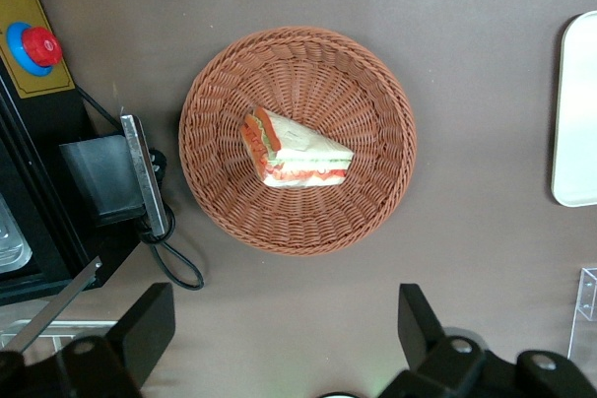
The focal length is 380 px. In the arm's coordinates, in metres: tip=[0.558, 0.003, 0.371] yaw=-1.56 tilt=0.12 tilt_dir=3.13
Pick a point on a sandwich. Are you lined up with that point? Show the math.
Sandwich: at (296, 152)
Where the gripper would land: (306, 141)
Gap right in the image ≈ -0.011 m
Gap up in the image ≈ -0.005 m
Image right, in the arm's axes = (cos(yaw), sin(yaw)) = (cos(-1.56), sin(-1.56)) = (0.011, -1.000)
Image up, in the arm's axes = (-sin(yaw), cos(yaw)) = (1.000, 0.011)
Move = gap right * image right + gap up * image up = -0.011 * (0.011, -1.000) + (-0.005) * (1.000, 0.011) = (-0.005, 0.011) m
Goal = tip + move = (0.558, 0.003) + (-0.005, 0.011) = (0.553, 0.014) m
Distance to move = sqrt((-0.005)^2 + 0.011^2) = 0.012 m
Lined up (within 0.02 m)? 0.012 < 0.02, so yes
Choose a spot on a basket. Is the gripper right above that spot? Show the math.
Basket: at (378, 172)
Where the gripper would land: (306, 141)
Gap right in the image ≈ 0.095 m
Gap up in the image ≈ -0.060 m
Image right, in the arm's axes = (cos(yaw), sin(yaw)) = (cos(-1.56), sin(-1.56)) = (0.011, -1.000)
Image up, in the arm's axes = (-sin(yaw), cos(yaw)) = (1.000, 0.011)
Move = gap right * image right + gap up * image up = 0.095 * (0.011, -1.000) + (-0.060) * (1.000, 0.011) = (-0.059, -0.096) m
Goal = tip + move = (0.558, 0.003) + (-0.059, -0.096) = (0.499, -0.093) m
Distance to move = sqrt((-0.059)^2 + (-0.096)^2) = 0.113 m
Lined up (within 0.02 m)? 0.113 >= 0.02, so no
